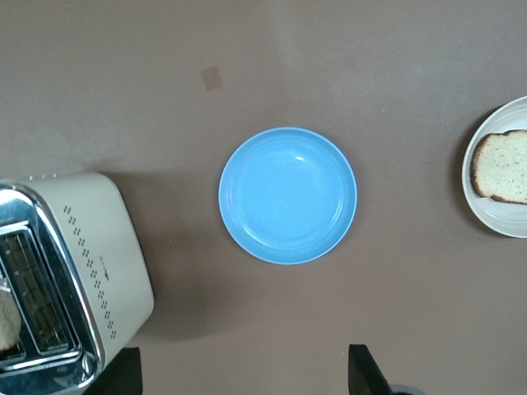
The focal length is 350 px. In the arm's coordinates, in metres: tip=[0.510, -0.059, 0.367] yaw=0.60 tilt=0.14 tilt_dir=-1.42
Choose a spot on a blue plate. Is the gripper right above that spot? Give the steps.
Blue plate: pixel (287, 194)
Where the gripper would land: (277, 210)
Gap right in the image ≈ 0.017 m
Gap up in the image ≈ 0.023 m
Image right, in the arm's axes = (cos(yaw), sin(yaw)) = (cos(0.60), sin(0.60)) = (0.825, 0.565)
Image up, in the arm's axes = (-sin(yaw), cos(yaw)) = (-0.565, 0.825)
Move = gap right × image right + gap up × image up = 0.017 × (0.825, 0.565) + 0.023 × (-0.565, 0.825) = (0.001, 0.029) m
Target = tip + move = (0.510, -0.059) + (0.001, 0.029) = (0.511, -0.030) m
Length of the move = √(0.001² + 0.029²) = 0.029 m
Lined up (within 0.02 m)? 0.029 ≥ 0.02, so no
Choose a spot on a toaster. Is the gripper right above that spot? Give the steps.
Toaster: pixel (77, 262)
Where the gripper would land: (277, 210)
Gap right in the image ≈ -0.216 m
Gap up in the image ≈ -0.027 m
Image right, in the arm's axes = (cos(yaw), sin(yaw)) = (cos(0.60), sin(0.60)) = (0.825, 0.565)
Image up, in the arm's axes = (-sin(yaw), cos(yaw)) = (-0.565, 0.825)
Move = gap right × image right + gap up × image up = -0.216 × (0.825, 0.565) + (-0.027) × (-0.565, 0.825) = (-0.163, -0.144) m
Target = tip + move = (0.510, -0.059) + (-0.163, -0.144) = (0.347, -0.203) m
Length of the move = √((-0.163)² + (-0.144)²) = 0.217 m
Lined up (within 0.02 m)? 0.217 ≥ 0.02, so no
